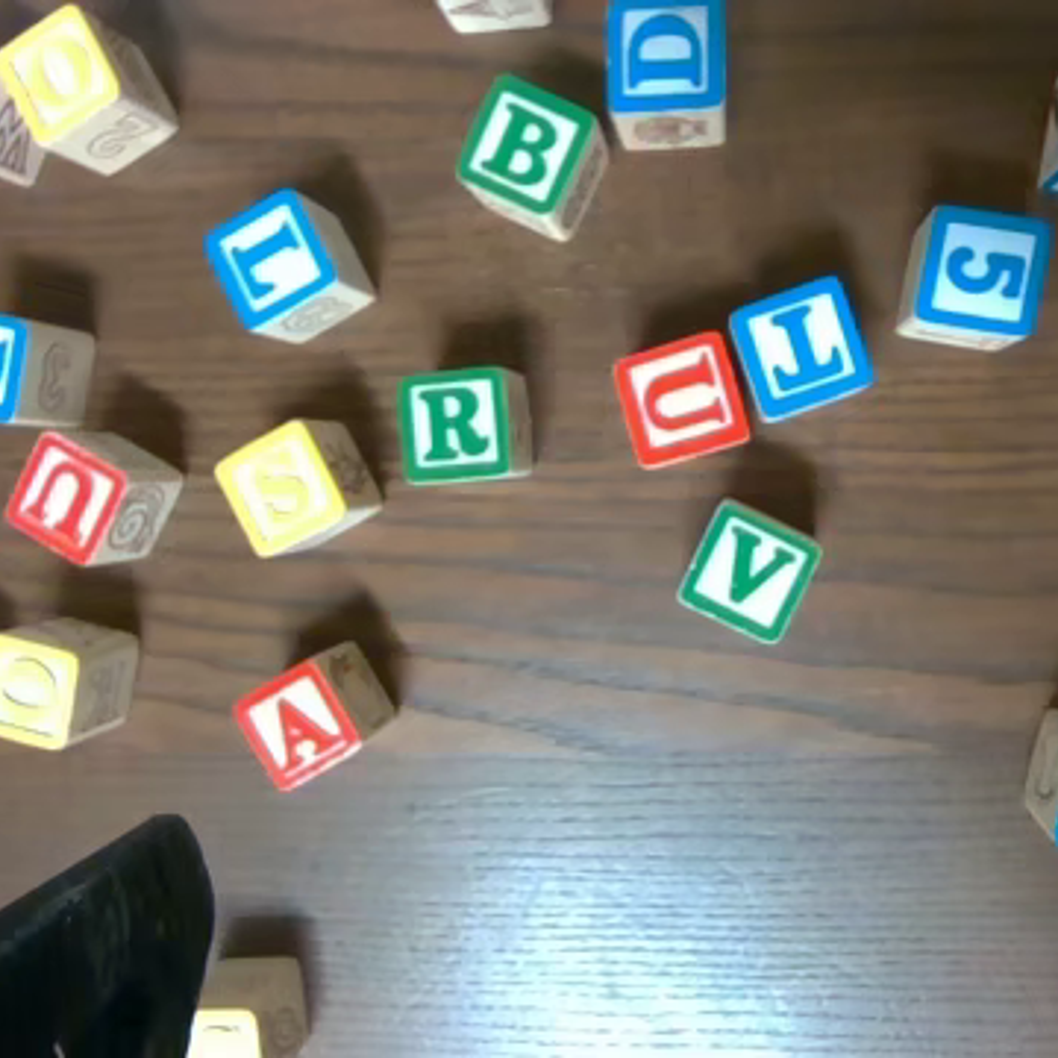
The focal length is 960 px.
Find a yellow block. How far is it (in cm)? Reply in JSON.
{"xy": [57, 74], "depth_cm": 26.6}
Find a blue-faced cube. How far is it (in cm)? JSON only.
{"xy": [671, 57], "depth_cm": 24.7}
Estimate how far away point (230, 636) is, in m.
0.302
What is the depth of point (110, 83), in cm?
26.4
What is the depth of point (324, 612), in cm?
29.9
